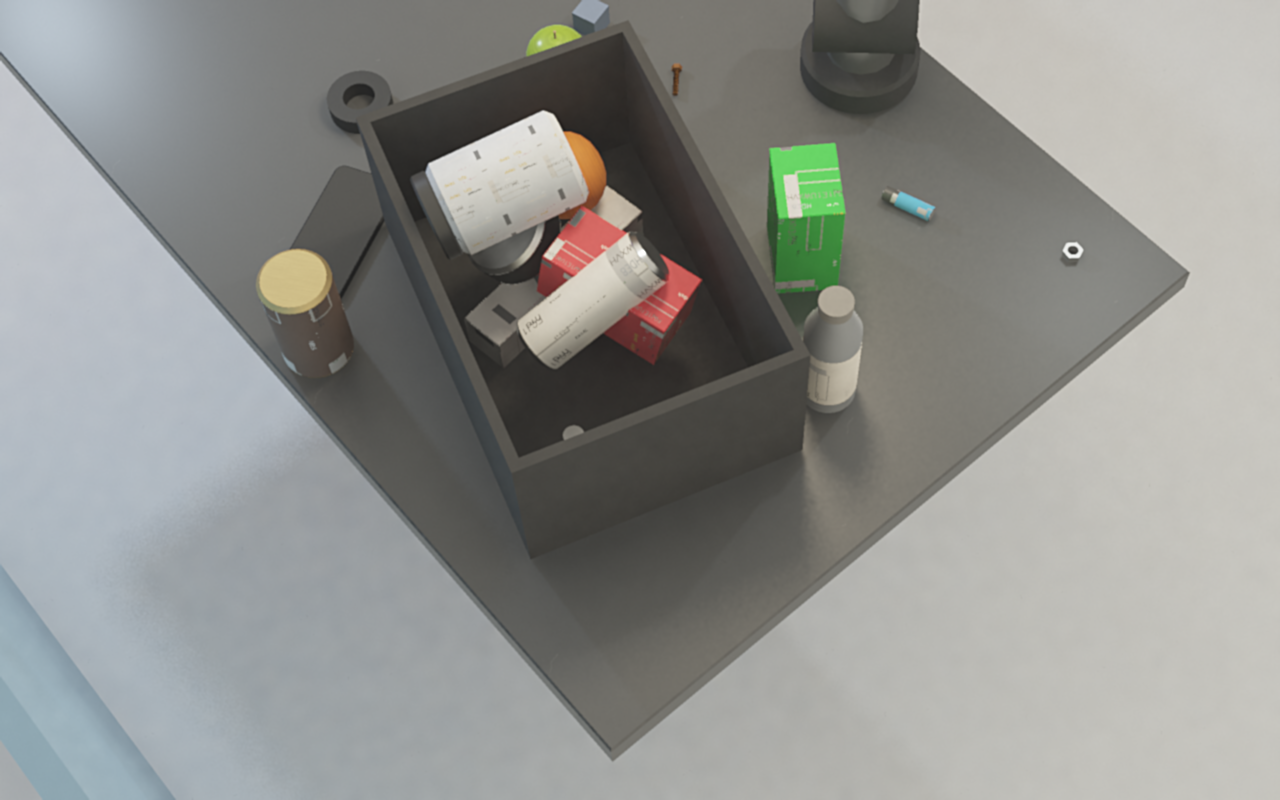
- Looking at this photo, what's the depth of the spot at pixel (620, 165) (m)?
= 1.83
- Depth of the spot at pixel (1033, 512) from the viewer (m)?
= 2.46
- How far is the nut at pixel (1074, 248) from where the picture was taken (m)?
= 1.76
